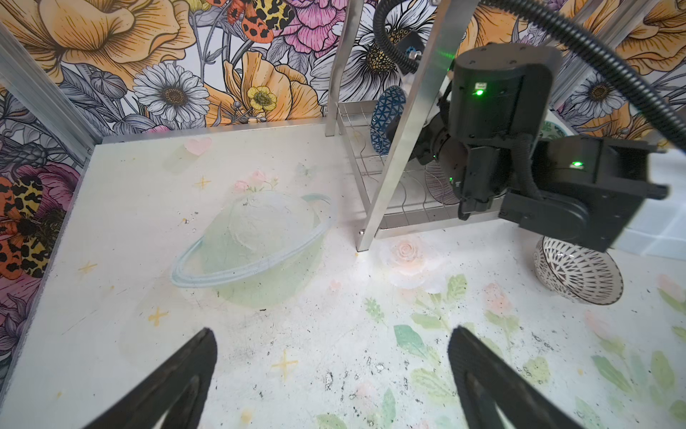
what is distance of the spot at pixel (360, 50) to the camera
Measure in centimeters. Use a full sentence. The distance between the lens and the spot at pixel (360, 50) is 49.4 cm.
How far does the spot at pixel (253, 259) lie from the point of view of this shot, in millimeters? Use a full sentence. In this image, the depth of the spot at pixel (253, 259) is roughly 383 mm.
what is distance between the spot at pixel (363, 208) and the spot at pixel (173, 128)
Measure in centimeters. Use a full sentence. The real-world distance between the spot at pixel (363, 208) and the spot at pixel (173, 128) is approximately 45.2 cm.
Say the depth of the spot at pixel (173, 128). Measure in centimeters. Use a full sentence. The spot at pixel (173, 128) has a depth from the camera of 53.5 cm.
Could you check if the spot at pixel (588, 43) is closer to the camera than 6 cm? No.
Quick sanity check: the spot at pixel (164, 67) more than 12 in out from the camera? Yes.
